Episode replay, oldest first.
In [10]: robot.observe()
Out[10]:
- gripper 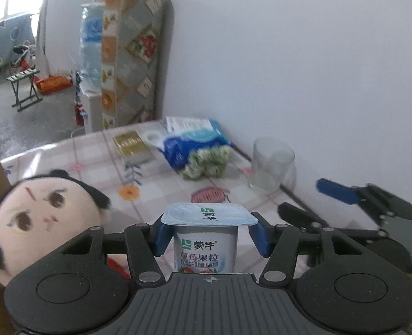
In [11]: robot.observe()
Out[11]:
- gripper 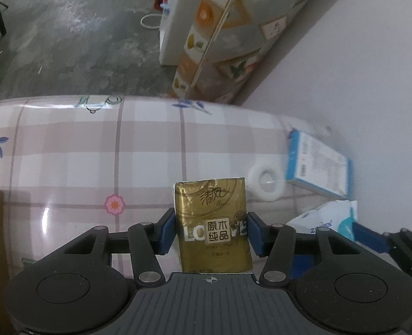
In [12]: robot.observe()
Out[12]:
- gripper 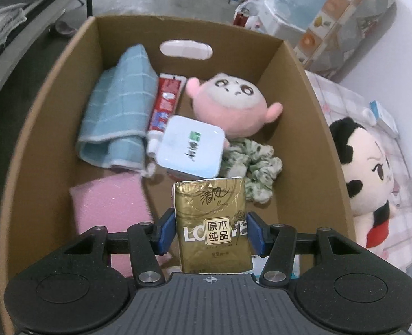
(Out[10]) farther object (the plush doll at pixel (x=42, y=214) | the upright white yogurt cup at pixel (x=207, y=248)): The plush doll
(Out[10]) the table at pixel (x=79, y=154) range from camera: 374 millimetres
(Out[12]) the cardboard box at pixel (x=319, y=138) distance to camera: 200 millimetres
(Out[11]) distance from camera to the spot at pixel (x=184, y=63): 550 millimetres
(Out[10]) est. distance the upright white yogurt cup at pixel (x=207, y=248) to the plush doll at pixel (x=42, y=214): 163 millimetres
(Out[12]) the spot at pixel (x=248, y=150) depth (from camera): 263 millimetres
